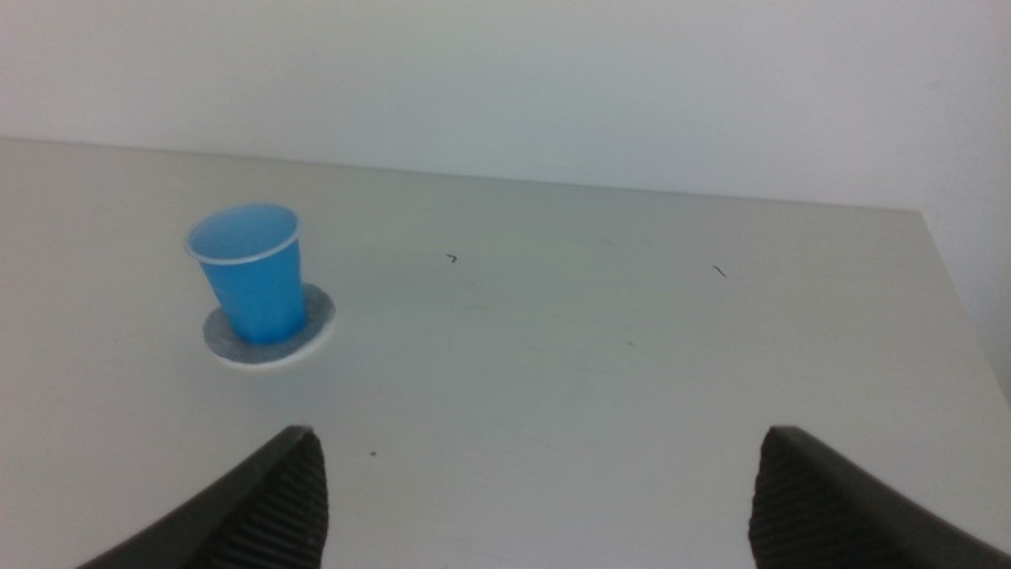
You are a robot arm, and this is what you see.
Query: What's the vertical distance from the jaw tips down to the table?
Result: 219 mm
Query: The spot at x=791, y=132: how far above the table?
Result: 65 mm
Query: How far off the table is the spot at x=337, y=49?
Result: 118 mm
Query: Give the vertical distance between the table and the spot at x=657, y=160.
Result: 32 mm
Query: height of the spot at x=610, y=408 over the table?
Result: 0 mm
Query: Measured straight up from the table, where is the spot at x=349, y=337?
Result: 0 mm
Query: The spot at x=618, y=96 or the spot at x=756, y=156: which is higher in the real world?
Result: the spot at x=618, y=96
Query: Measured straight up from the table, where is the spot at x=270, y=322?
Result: 24 mm
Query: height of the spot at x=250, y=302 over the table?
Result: 46 mm
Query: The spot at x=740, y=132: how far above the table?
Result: 63 mm
